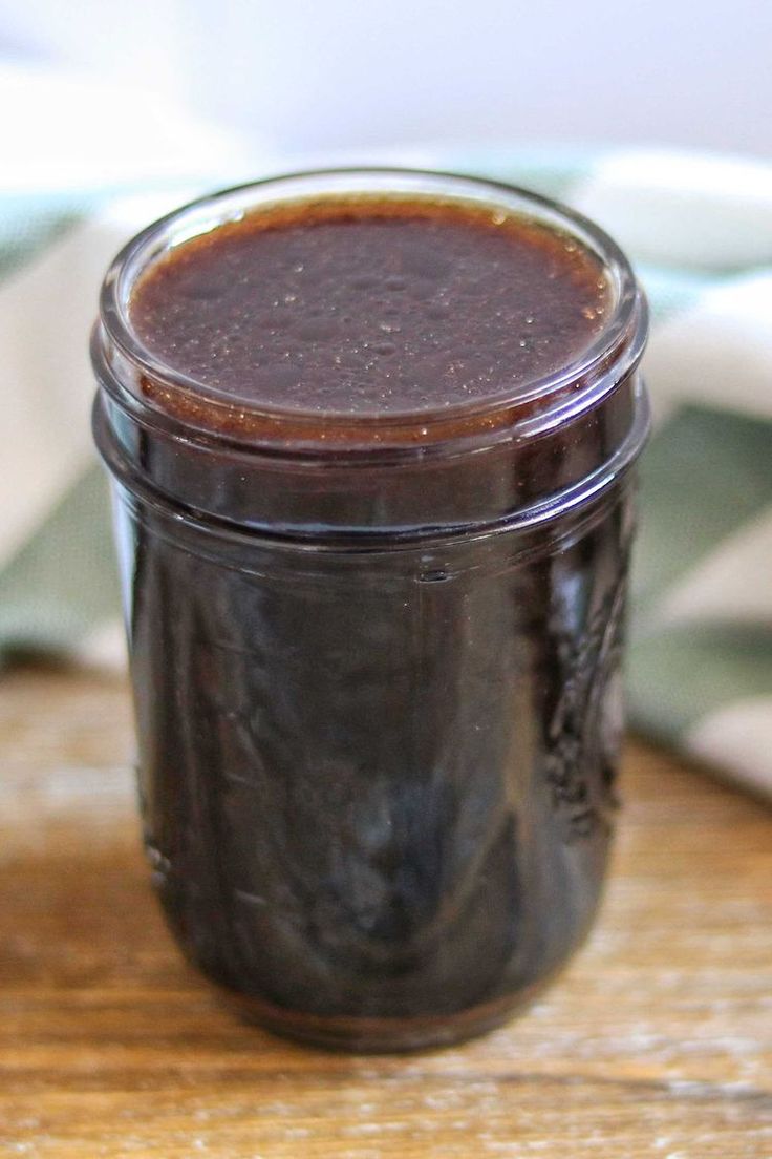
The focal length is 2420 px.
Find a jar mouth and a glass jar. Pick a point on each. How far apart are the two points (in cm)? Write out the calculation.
Jar mouth: at (391, 423), depth ≈ 29.7 cm
Glass jar: at (378, 657), depth ≈ 31.4 cm
Offset in the image plane ≈ 2.9 cm
Depth offset = 31.4 - 29.7 = 1.7 cm
Total distance = sqrt(offset in the image plane^2 + depth offset^2) = sqrt(2.9^2 + 1.7^2) = 3.4 cm
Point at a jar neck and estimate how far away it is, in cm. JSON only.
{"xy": [369, 448], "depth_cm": 29.7}
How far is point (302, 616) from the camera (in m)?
0.312
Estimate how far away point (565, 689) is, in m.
0.334
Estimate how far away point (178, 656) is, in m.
0.329
